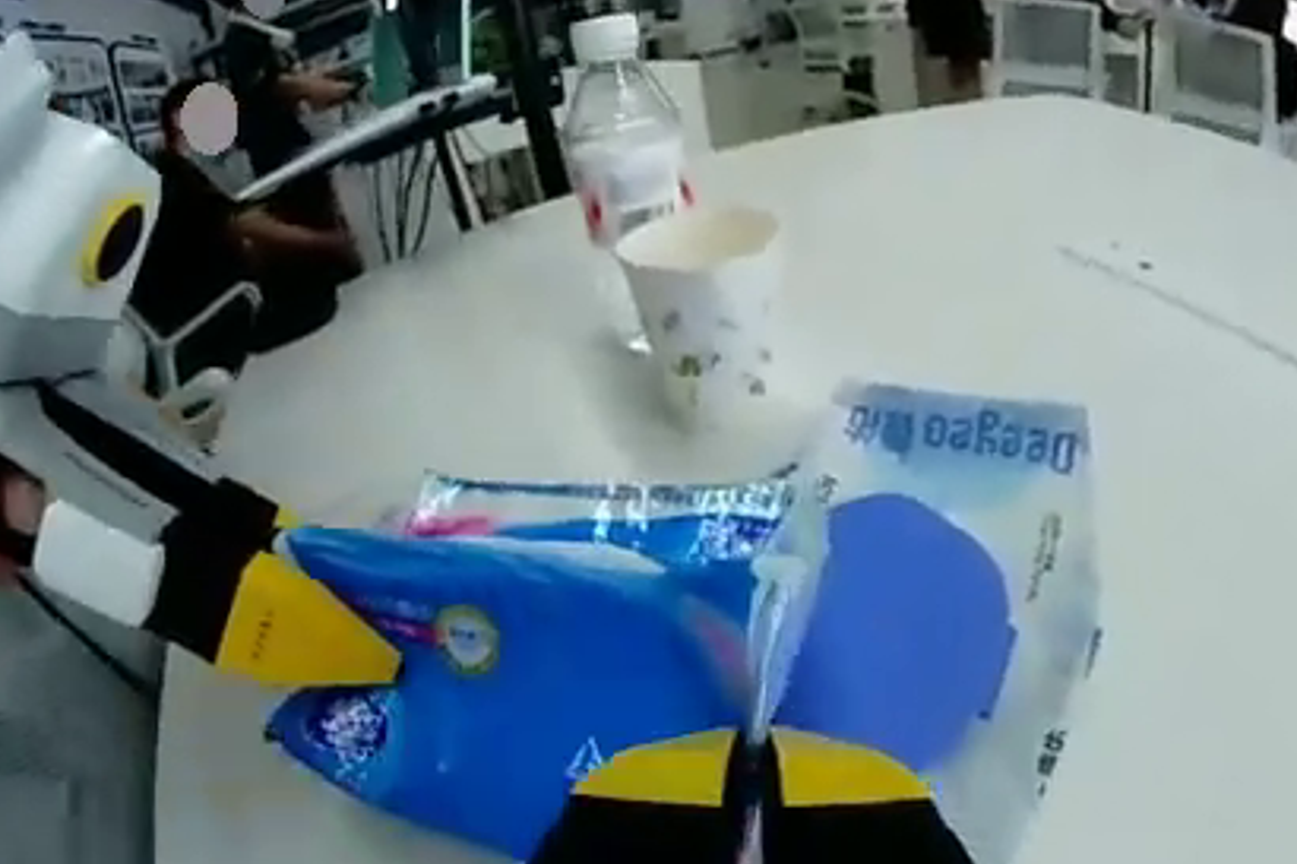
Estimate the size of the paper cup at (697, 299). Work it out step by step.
True size ≈ 10.0 cm
Endpoints: (697, 207), (697, 425)
Size in pixels = 425 - 207 = 218 px
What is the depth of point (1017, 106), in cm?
83.1
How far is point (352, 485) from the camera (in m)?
0.30
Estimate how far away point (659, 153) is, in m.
0.30
